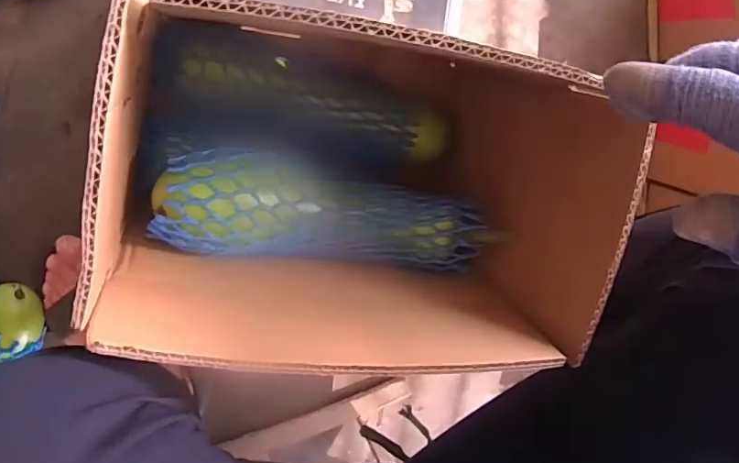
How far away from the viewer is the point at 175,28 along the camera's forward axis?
38.1 cm

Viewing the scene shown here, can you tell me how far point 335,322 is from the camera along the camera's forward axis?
0.329m

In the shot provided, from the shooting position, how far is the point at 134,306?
0.922 ft

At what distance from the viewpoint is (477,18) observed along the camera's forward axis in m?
0.648

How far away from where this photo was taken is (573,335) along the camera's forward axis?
0.350 m

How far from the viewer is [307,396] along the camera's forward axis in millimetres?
684

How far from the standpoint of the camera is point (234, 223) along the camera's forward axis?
35.2 cm

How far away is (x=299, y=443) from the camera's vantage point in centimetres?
69.9

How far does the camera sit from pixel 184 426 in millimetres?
243
